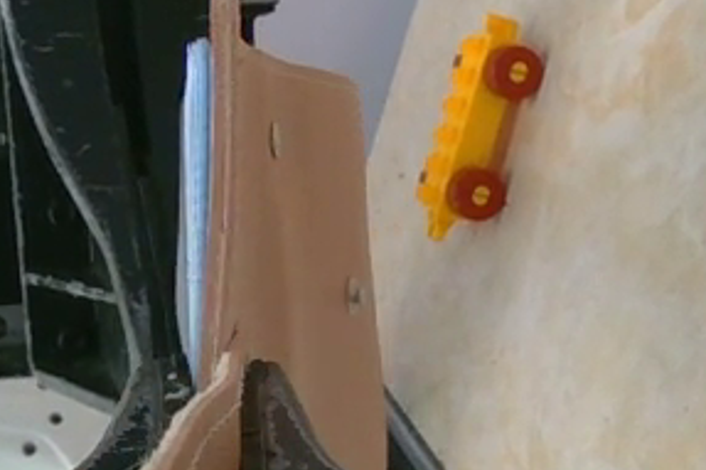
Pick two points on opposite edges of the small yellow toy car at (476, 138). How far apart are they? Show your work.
Physical size: about 11.1 cm
Endpoints: (451, 224), (513, 19)
Size in pixels = sqrt((513 - 451)^2 + (224 - 19)^2) = 214 px
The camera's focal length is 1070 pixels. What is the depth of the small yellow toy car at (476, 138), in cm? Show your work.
Depth = focal length * physical size / size in pixels = 1070 * 11.1 / 214 = 55.5 cm
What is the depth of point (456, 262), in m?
0.583
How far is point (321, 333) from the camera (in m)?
0.171
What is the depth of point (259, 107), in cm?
16.7
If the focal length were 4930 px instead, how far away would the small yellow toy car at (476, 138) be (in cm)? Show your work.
Depth = focal length * physical size / size in pixels = 4930 * 11.1 / 214 = 255.7 cm
